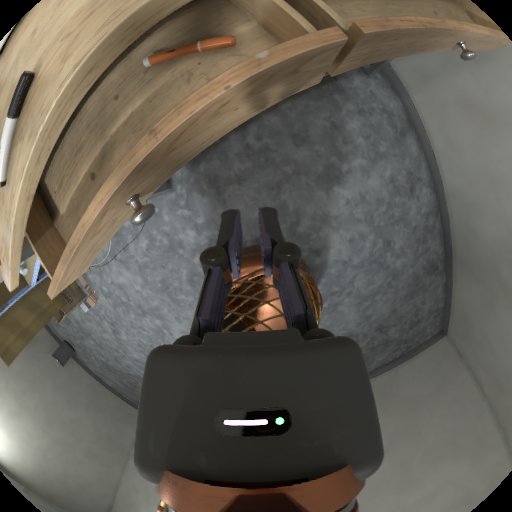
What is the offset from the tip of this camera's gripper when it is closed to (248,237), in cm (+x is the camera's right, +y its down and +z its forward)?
(-3.4, -7.8, 87.4)

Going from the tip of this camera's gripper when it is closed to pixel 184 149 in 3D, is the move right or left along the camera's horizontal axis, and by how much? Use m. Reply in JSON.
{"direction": "left", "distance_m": 0.069}

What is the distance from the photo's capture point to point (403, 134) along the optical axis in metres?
0.70

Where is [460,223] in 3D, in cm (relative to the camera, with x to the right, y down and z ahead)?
(112.8, -17.9, 68.9)

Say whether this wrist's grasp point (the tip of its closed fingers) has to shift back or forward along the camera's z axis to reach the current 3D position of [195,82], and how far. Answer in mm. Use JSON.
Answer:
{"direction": "forward", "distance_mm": 38}

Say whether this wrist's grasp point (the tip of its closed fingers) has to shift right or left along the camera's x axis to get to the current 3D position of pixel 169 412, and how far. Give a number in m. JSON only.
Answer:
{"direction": "left", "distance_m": 0.019}

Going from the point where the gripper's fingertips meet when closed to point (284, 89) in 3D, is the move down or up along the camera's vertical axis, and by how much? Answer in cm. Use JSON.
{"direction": "up", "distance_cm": 15.6}

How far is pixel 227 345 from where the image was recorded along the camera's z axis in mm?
58

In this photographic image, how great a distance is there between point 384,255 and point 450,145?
71.6 centimetres

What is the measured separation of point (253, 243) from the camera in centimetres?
102.2

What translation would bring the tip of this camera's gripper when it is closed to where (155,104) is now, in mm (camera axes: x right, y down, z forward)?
(-126, -181, 50)

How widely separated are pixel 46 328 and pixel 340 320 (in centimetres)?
387.5

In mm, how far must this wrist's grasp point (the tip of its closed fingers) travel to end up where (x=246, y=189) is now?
829

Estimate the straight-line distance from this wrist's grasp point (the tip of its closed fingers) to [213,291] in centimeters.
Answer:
6.0

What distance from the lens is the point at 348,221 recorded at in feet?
3.07

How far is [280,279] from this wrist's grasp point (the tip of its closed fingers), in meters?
0.05

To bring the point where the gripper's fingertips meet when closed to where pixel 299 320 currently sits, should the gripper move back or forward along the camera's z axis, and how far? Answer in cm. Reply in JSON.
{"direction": "back", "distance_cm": 5.6}

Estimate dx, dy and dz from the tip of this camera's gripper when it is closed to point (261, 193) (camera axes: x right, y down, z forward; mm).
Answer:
(30, -278, 776)

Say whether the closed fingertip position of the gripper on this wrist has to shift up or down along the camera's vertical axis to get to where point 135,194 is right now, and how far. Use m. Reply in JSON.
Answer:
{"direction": "up", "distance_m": 0.055}

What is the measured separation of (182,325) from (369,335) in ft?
4.54
